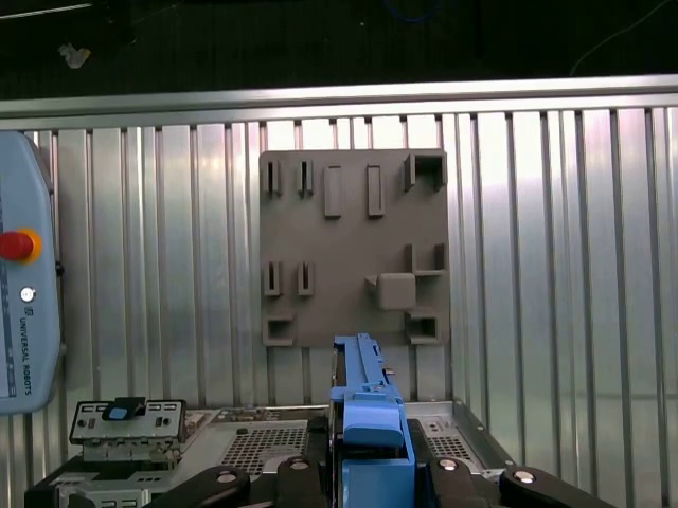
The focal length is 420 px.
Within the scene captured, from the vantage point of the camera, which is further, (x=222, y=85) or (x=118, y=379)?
(x=222, y=85)

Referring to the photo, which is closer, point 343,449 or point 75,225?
point 343,449

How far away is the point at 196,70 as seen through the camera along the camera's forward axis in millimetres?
1296

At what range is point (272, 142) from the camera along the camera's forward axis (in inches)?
18.49

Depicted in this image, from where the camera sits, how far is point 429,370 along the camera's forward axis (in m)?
0.47

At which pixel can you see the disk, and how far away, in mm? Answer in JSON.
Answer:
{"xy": [366, 393], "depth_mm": 133}

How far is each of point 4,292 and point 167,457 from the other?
25.7cm

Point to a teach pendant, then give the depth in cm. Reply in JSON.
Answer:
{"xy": [21, 307], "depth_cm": 42.7}

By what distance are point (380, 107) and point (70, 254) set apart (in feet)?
1.27

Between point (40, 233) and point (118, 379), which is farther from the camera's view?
point (118, 379)

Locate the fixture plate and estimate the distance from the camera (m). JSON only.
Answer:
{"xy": [355, 249], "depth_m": 0.459}

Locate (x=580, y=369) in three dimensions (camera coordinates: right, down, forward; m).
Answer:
(0.272, 0.125, 0.469)

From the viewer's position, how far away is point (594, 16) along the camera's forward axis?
51.38 inches

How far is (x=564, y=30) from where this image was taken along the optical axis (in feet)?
4.27

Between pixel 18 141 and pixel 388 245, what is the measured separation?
1.322 feet

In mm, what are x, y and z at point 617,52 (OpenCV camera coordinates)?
(876, -653, 1306)

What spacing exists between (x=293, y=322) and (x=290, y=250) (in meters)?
0.08

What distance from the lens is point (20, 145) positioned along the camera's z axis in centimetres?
43.1

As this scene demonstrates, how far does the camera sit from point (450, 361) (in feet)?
1.54

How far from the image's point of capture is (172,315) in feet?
1.54
